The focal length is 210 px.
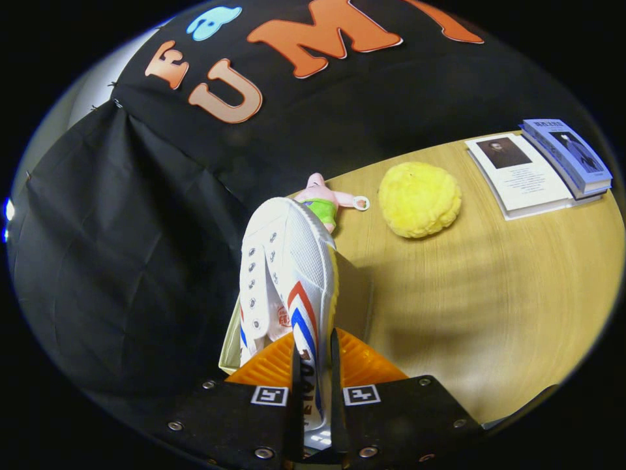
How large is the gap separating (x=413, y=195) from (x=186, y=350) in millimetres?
1107

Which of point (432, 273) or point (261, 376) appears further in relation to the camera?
point (432, 273)

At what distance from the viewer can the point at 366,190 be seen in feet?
1.946

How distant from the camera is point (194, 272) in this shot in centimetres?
91.9

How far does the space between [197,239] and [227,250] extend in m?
0.185

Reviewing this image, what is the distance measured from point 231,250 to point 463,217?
1088mm

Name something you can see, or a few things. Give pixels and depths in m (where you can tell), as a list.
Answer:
- shoe (285, 274): 0.132 m
- wooden bench (481, 313): 0.233 m
- pink toy (328, 199): 0.549 m
- white booklet (522, 176)
- yellow plush (420, 199): 0.323 m
- blue book (572, 156)

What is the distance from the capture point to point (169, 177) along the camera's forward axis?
0.910 metres

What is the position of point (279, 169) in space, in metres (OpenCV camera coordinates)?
(-0.157, -0.353, 0.953)

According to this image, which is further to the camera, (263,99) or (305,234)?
(263,99)

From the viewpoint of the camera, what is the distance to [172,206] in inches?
35.66

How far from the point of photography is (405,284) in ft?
1.176

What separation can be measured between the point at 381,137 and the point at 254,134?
51.0 centimetres

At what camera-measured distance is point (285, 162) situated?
90.1cm

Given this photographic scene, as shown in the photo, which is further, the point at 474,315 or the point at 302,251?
the point at 474,315

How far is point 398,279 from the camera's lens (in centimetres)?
37.5

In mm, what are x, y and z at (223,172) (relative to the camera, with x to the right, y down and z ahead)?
(-477, -384, 1029)

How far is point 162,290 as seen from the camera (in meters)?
0.761
